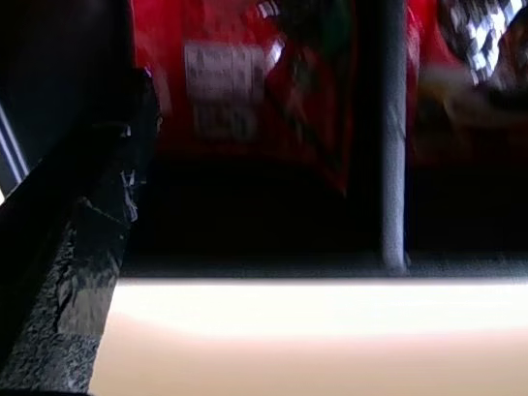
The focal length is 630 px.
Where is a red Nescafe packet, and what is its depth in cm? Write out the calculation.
Pixel: (240, 4)
Endpoints: (136, 51), (354, 67)
Span in pixels = sqrt((354 - 136)**2 + (67 - 51)**2) = 219 px
Actual span ~ 6.1 cm
Depth = focal length * actual span / span in pixels = 630 * 6.1 / 219 = 17.5 cm
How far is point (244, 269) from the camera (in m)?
0.145
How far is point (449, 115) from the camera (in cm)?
17.5
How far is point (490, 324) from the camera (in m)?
0.353
